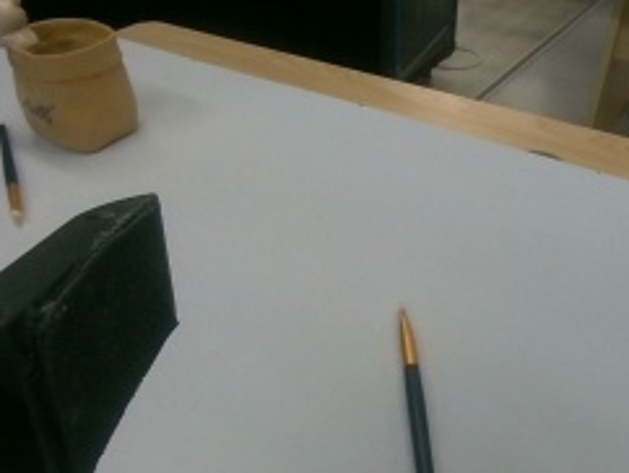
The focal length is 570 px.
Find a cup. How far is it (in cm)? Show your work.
Position in the image: (74, 89)
Opposite edges: (52, 20), (92, 149)
Size in the image = √((92 - 52)² + (149 - 20)²) = 135 px
Real size ≈ 10.2 cm
Depth = focal length × real size / size in the image = 570 × 10.2 / 135 = 43.1 cm
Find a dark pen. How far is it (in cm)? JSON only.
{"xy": [414, 391], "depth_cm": 25.2}
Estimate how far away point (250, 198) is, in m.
0.378
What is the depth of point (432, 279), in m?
0.316
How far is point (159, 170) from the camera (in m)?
0.405
